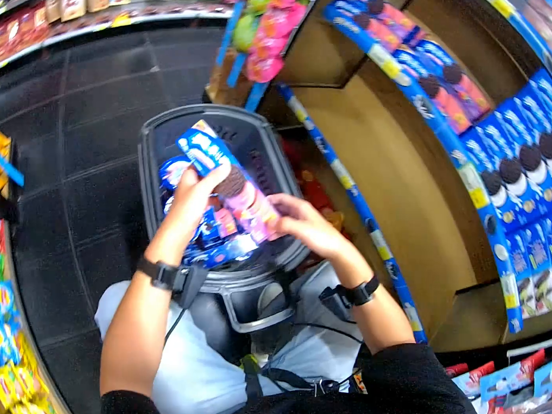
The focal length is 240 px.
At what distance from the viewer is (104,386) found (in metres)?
0.197

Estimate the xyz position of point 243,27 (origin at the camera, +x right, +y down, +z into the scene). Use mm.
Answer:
(-90, -561, 600)

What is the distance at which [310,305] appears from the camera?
49.6 centimetres

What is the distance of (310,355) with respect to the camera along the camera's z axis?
44.5 centimetres

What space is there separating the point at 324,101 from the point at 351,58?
0.236m

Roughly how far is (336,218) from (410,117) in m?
0.425

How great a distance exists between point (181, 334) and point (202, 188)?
255 millimetres

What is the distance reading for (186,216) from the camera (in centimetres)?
31.3

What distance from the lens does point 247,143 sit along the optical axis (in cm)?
71.4

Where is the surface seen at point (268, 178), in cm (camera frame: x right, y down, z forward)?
(-2.1, -8.1, 69.7)

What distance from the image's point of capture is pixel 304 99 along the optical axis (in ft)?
2.595

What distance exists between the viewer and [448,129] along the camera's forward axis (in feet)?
1.150

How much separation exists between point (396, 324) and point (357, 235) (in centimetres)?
69.9

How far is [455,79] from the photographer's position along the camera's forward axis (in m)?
0.361

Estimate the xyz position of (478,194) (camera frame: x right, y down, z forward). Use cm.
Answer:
(37.9, -2.3, 33.3)

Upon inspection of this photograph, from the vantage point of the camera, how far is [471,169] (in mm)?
334

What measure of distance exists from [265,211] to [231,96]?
722 mm
